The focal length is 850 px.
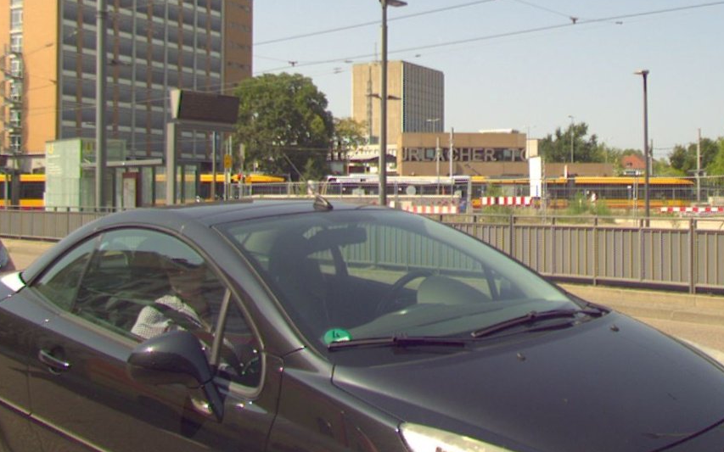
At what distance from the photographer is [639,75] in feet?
72.1

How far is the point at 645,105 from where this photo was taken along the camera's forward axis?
72.1 feet

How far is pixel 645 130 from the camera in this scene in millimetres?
22109

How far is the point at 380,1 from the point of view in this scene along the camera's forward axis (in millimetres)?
14534

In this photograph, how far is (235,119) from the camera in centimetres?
2041

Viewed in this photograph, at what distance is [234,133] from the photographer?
20467 millimetres

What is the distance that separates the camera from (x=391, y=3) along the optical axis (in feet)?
48.1
